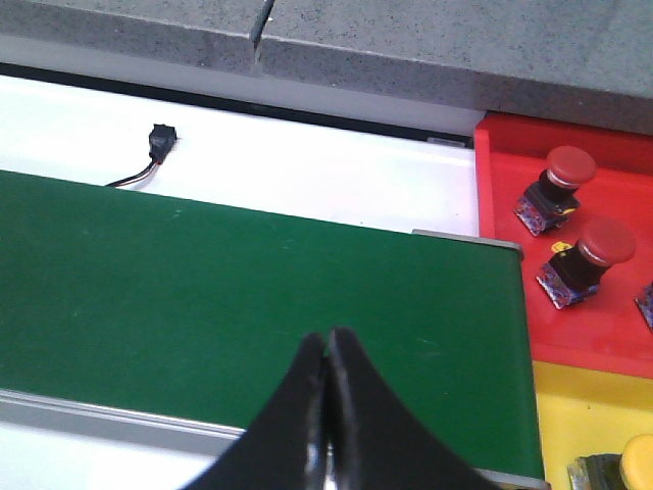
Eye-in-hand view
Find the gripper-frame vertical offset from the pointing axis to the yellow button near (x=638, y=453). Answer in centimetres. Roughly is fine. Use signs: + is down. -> +13
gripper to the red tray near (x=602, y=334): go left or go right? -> right
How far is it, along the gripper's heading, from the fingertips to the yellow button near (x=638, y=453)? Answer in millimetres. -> 112
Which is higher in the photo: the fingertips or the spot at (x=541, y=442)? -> the fingertips
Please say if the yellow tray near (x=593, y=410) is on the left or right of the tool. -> right
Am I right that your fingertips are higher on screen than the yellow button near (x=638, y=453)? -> yes
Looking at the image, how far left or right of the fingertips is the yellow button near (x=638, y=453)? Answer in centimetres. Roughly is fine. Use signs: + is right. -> +16
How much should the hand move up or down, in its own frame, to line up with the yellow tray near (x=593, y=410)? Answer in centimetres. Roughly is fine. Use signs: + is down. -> +17
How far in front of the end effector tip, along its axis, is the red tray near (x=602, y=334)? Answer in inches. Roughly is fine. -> 10
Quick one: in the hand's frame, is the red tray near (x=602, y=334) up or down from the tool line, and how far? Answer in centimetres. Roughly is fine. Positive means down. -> +14
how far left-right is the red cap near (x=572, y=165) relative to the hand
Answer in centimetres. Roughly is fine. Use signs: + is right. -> +19
